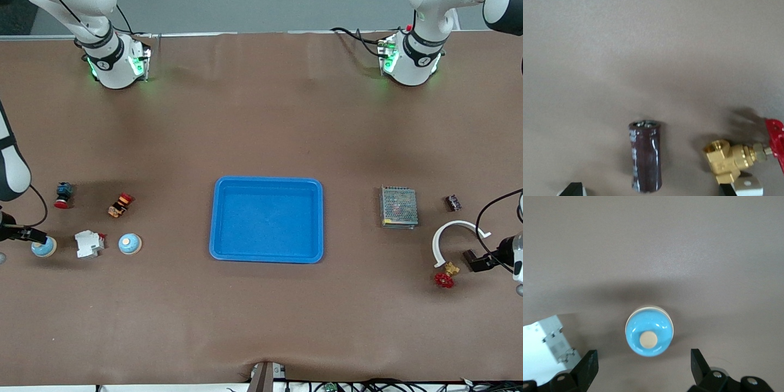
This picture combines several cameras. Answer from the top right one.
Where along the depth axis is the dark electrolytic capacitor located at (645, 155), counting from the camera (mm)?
201 mm
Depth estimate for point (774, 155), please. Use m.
0.185 m
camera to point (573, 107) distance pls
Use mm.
228 mm
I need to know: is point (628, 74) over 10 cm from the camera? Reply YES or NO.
YES
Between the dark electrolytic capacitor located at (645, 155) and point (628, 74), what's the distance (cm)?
7.6 cm
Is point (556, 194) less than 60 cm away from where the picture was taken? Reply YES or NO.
YES
